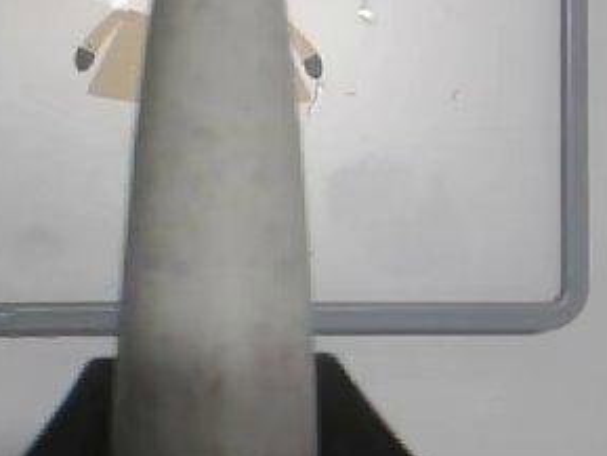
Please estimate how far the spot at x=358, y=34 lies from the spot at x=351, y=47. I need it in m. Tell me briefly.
That's roughly 0.004 m.
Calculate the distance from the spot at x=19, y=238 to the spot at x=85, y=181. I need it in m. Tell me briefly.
About 0.023 m apart.
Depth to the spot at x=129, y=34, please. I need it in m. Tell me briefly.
Estimated at 0.270 m.
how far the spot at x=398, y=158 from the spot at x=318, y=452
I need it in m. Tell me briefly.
Looks like 0.193 m.
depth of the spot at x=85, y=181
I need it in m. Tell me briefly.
It's 0.269 m away.
